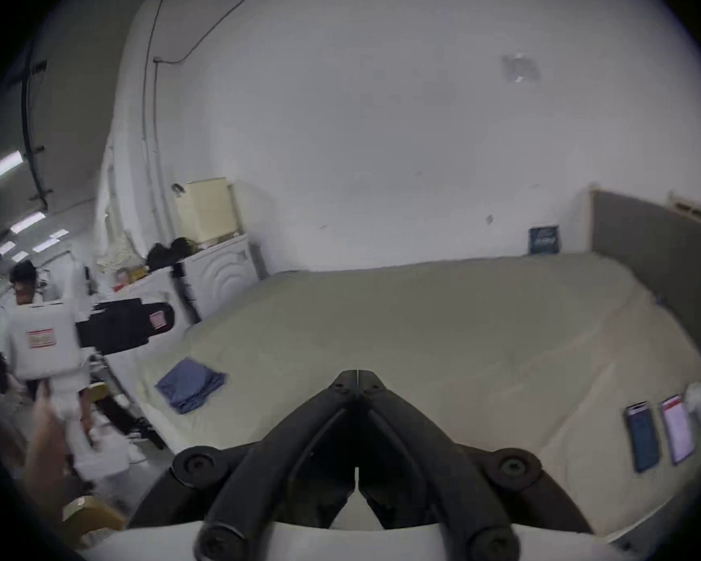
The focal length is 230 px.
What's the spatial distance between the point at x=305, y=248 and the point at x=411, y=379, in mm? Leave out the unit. 1246
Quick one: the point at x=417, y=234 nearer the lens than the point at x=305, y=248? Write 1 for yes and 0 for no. 1
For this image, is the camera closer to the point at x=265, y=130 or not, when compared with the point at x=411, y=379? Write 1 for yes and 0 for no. 0
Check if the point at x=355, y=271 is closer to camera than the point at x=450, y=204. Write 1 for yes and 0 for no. 0
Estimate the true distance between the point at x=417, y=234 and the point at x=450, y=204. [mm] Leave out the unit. 245
